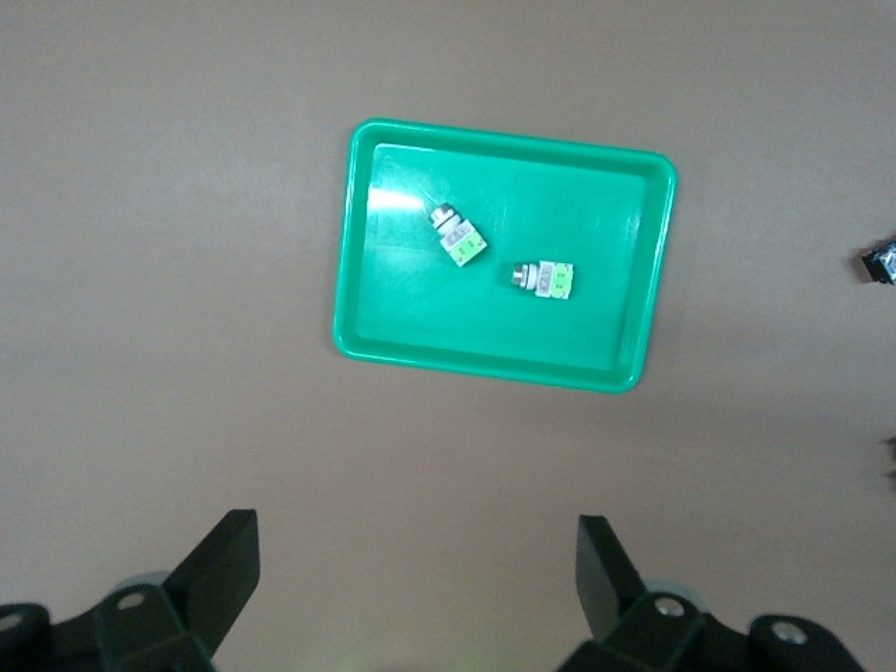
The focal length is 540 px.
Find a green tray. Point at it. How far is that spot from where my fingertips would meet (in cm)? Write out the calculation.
Where the fingertips would meet: pixel (418, 547), depth: about 16.4 cm
Green tray: pixel (590, 206), depth: about 57.9 cm
Ahead = object depth - fingertip depth = 57.9 - 16.4 = 41.5 cm
Right of the fingertips: about 15.7 cm
Down from the fingertips: about -20.7 cm
Distance = sqrt(ahead^2 + right^2 + down^2) = sqrt(41.5^2 + 15.7^2 + (-20.7)^2) = 49.0 cm
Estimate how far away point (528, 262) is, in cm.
59.2
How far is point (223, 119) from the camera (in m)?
0.577
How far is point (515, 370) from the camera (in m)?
0.593
